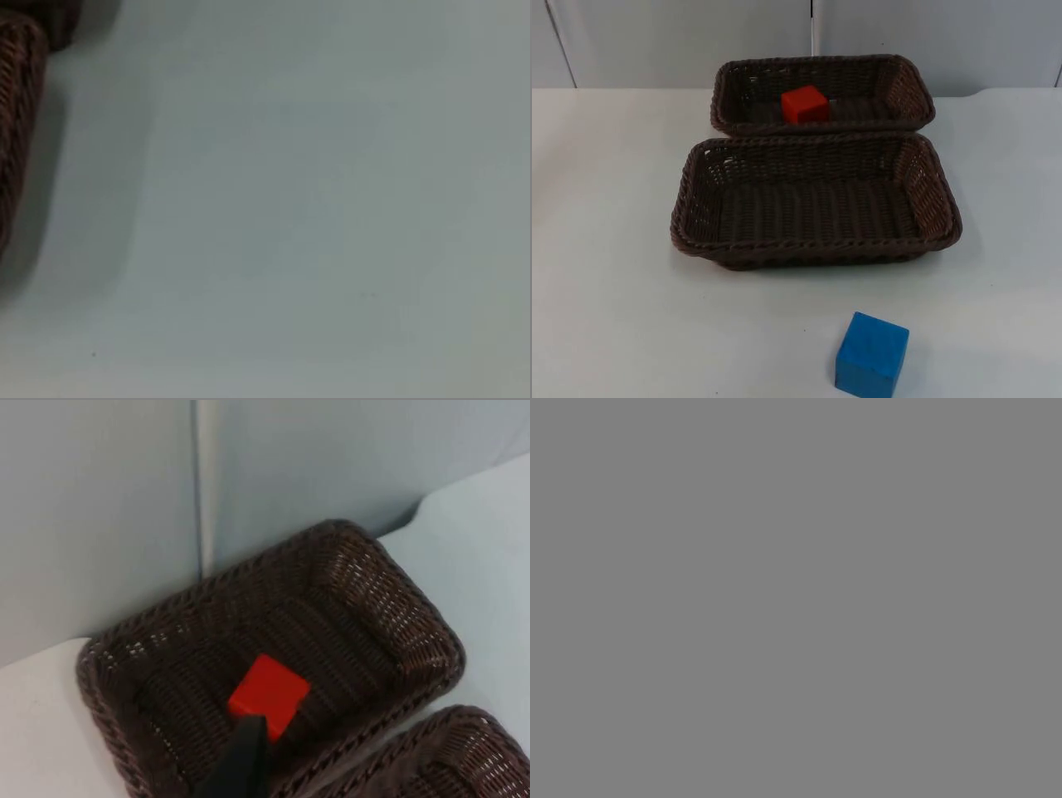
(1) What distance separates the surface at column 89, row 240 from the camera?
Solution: Close to 522 mm.
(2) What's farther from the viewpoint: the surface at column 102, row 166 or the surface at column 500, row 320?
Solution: The surface at column 102, row 166 is more distant.
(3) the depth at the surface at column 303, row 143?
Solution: It's 565 mm away.
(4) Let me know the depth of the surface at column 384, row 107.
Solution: The surface at column 384, row 107 sits about 584 mm away.
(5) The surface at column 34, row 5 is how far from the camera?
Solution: 581 mm from the camera.
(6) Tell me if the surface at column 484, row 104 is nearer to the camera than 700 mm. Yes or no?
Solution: Yes
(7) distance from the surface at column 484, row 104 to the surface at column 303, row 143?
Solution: They're about 112 mm apart.
